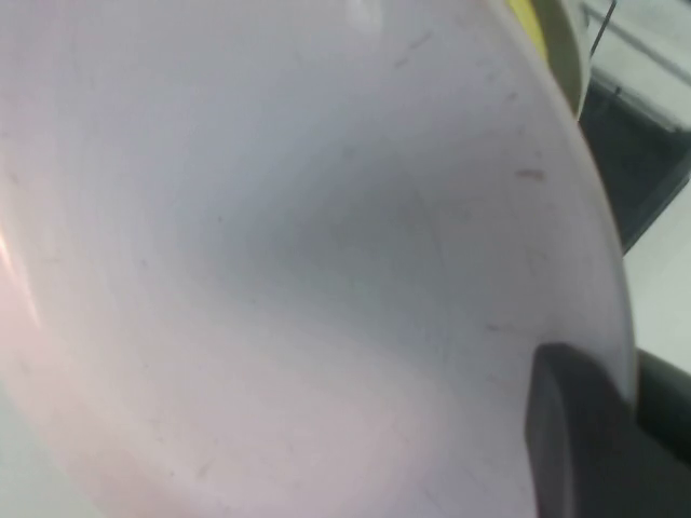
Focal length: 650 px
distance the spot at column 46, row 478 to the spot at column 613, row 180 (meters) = 0.415
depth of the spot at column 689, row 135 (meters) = 0.454
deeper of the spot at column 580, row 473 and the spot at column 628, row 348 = spot at column 628, row 348
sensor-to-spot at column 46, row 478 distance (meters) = 0.409
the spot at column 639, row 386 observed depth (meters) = 0.099
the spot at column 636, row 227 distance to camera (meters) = 0.430
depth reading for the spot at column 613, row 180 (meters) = 0.443
